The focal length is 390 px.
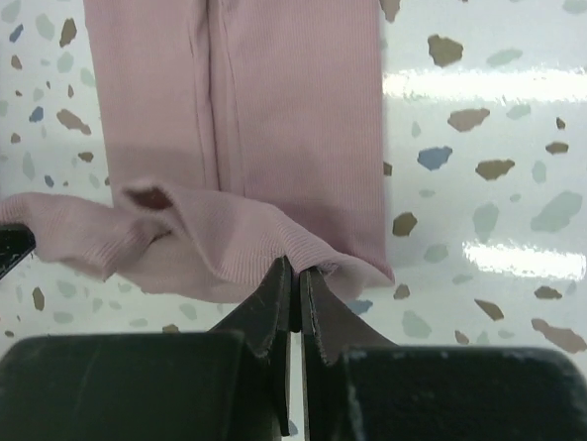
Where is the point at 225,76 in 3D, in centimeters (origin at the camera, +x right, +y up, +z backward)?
(-4.3, 9.0, -24.4)

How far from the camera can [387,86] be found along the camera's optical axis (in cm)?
21.8

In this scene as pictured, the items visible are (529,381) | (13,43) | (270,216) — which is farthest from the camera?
(13,43)

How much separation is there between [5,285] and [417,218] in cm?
34.1

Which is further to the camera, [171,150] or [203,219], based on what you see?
[171,150]

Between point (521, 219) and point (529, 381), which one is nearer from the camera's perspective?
point (529, 381)

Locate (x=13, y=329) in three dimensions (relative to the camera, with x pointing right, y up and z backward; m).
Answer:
(-0.245, -0.095, -0.340)

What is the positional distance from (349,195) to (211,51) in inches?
4.93

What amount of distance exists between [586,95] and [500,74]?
42 mm

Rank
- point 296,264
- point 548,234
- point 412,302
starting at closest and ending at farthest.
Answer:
point 296,264 < point 548,234 < point 412,302

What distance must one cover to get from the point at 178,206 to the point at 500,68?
178 millimetres

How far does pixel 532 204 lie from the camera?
0.208 meters

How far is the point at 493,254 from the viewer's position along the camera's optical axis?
0.218 meters

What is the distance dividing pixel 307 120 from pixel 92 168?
16.5 cm

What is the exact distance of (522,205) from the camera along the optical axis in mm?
209

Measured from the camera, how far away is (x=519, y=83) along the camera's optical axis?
0.654ft

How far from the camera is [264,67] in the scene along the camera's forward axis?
236 millimetres

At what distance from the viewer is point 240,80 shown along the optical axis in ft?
0.793

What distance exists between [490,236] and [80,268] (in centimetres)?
21.8

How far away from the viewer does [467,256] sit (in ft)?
0.729

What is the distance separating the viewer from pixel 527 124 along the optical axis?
0.662 ft

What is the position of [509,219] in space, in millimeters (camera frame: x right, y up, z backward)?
(120, 1, -212)

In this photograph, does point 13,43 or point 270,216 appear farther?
point 13,43
